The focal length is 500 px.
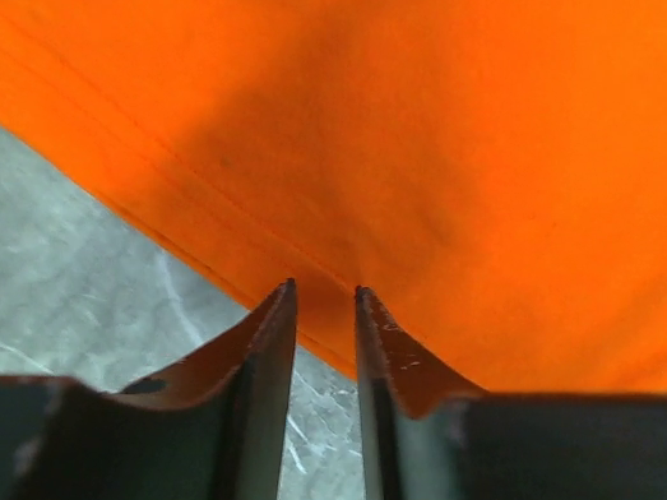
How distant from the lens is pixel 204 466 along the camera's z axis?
0.062m

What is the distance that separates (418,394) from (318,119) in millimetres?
92

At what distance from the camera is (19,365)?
0.530ft

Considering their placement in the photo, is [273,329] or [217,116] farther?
[217,116]

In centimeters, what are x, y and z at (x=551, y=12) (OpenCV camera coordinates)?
(6.1, -6.7, 13.6)

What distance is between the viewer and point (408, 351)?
0.308 ft

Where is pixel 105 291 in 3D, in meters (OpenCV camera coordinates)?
(-0.070, 0.013, 0.155)

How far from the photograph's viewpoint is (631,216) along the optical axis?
0.536 feet

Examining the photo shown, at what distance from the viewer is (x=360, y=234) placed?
0.518 feet

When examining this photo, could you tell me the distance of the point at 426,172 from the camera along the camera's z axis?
0.152m

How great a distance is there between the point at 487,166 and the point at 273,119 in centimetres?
6.7

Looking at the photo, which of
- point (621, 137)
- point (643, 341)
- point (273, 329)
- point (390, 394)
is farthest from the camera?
point (643, 341)

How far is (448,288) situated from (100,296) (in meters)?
0.112

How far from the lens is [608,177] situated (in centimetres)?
15.8

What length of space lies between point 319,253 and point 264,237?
1.8 cm

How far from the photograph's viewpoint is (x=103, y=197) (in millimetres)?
143

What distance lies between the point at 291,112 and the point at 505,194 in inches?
2.85

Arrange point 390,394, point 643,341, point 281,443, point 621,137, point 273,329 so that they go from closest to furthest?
point 390,394 → point 273,329 → point 281,443 → point 621,137 → point 643,341

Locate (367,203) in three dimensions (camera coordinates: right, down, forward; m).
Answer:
(0.011, -0.014, 0.154)

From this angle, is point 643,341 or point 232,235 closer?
point 232,235

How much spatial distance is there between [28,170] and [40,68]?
2.8 centimetres

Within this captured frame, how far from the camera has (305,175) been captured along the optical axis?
148 millimetres

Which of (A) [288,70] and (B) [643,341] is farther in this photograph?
(B) [643,341]
